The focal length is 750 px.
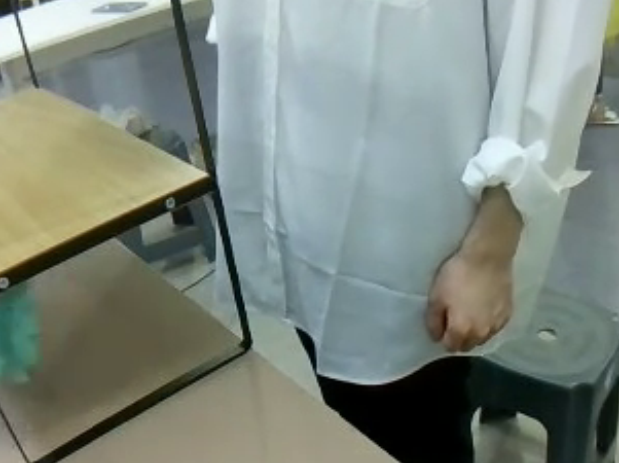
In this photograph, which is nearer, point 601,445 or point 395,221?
point 395,221

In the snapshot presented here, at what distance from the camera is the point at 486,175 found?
62.4 centimetres

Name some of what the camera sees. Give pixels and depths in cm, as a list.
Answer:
- white shirt (393, 38): 63.5 cm
- dark stool (558, 385): 113.6 cm

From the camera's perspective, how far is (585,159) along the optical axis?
2770 millimetres

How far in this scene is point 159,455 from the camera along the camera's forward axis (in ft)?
1.69

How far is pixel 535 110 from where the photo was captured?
0.60 meters

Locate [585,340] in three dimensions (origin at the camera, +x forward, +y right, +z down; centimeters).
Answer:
(122.2, 48.2, 18.0)

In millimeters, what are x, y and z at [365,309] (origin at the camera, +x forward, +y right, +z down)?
(783, 59, 82)

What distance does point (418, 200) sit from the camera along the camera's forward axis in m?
0.70

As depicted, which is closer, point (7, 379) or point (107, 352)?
point (7, 379)

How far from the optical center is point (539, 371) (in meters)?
1.17

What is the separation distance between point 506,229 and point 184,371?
0.999ft

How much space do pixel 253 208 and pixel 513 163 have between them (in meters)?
0.33

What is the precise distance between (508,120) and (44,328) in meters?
0.47

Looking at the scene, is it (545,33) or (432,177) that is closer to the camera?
(545,33)

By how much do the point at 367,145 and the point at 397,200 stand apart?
0.202ft

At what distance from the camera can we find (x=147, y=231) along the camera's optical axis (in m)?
2.41

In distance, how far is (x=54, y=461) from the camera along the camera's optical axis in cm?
51.8
